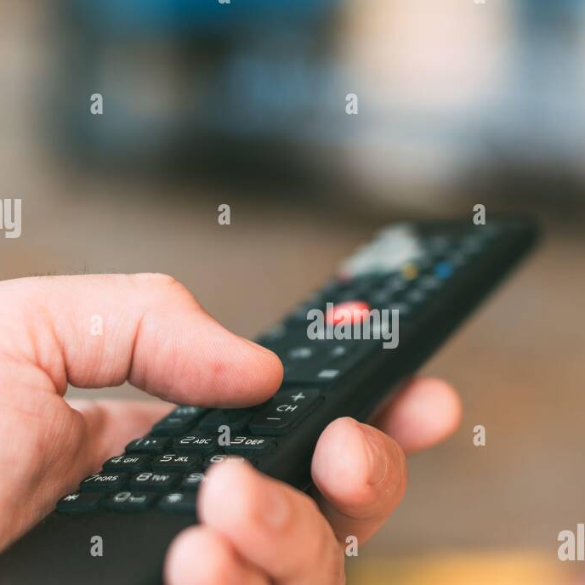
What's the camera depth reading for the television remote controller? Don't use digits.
thirty centimetres
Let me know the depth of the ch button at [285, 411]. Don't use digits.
thirty-two centimetres
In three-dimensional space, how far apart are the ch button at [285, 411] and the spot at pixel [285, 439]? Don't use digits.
one centimetre
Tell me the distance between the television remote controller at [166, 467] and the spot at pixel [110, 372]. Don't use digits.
three centimetres
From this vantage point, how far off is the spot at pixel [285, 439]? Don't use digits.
thirty-one centimetres
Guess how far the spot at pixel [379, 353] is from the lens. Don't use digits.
thirty-four centimetres
